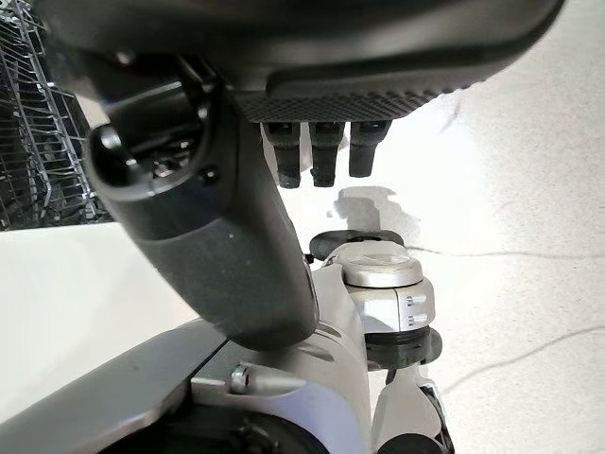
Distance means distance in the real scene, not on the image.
The spot at x=600, y=215 from the spot at x=596, y=253, distance? Round it. Reply in plain English. Approximately 7 centimetres.
Tell me the distance from the viewpoint to the spot at x=586, y=222. Round it. Reply in plain English. Depth: 52 centimetres.
In this picture, how far from the camera is the spot at x=596, y=253? Round it. Reply in plain English. Looks like 52 centimetres.
Q: distance between the spot at x=527, y=101 and the spot at x=534, y=416? Round it. Reply in plain English. Roughly 62 centimetres in a straight line.
Check if the spot at x=191, y=425 is closer to camera than the spot at x=534, y=416. Reply YES or NO. YES.
